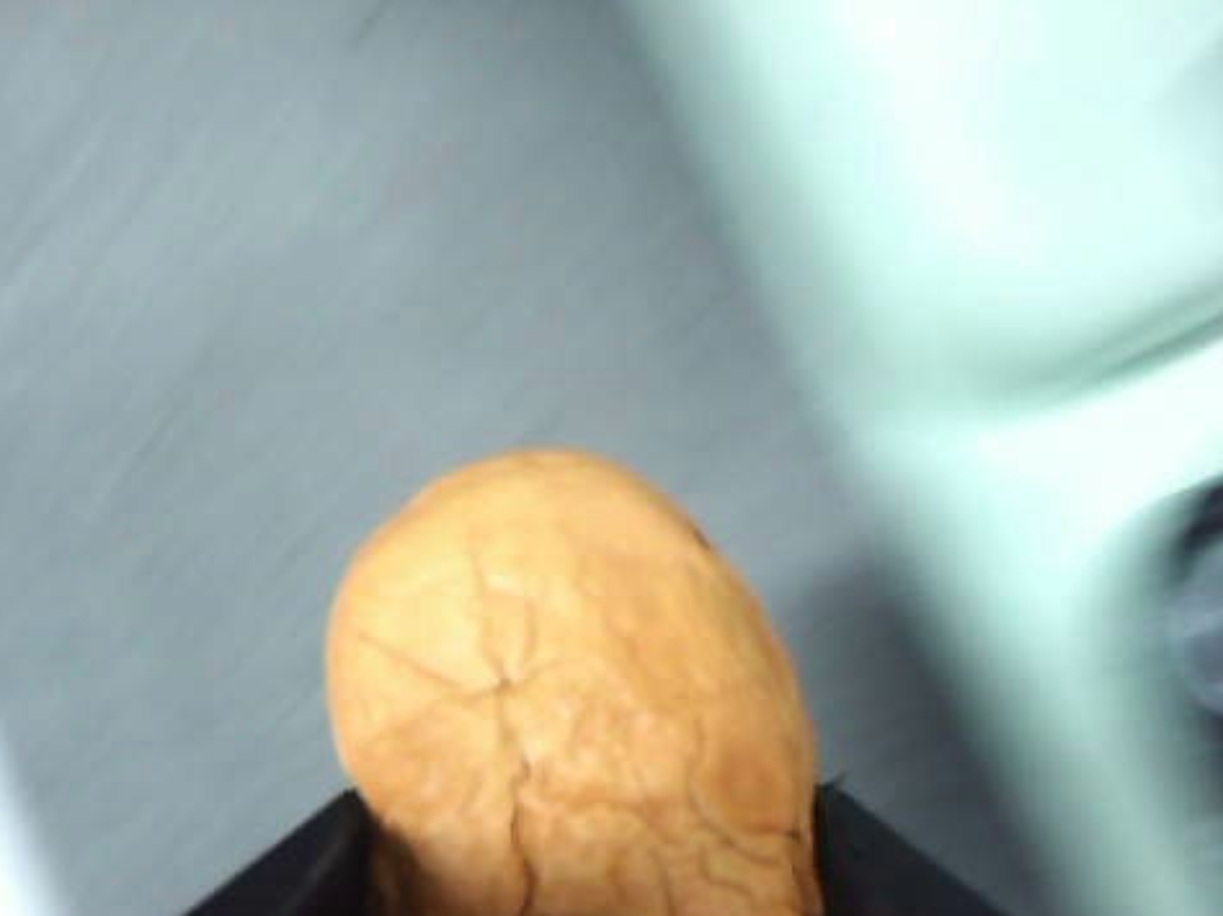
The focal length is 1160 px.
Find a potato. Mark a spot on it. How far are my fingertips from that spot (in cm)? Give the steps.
Where the fingertips would meet: at (594, 830), depth ≈ 12.3 cm
Potato: at (574, 728), depth ≈ 11.0 cm
Ahead = object depth − fingertip depth = 11.0 − 12.3 = -1.3 cm
Right of the fingertips ≈ -0.2 cm
Down from the fingertips ≈ -1.3 cm
Straight-line distance = √(ahead² + right² + down²) = √((-1.3)² + (-0.2)² + (-1.3)²) = 1.8 cm
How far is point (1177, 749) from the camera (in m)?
0.205
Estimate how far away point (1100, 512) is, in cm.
20.8
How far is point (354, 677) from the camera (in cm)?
12.0
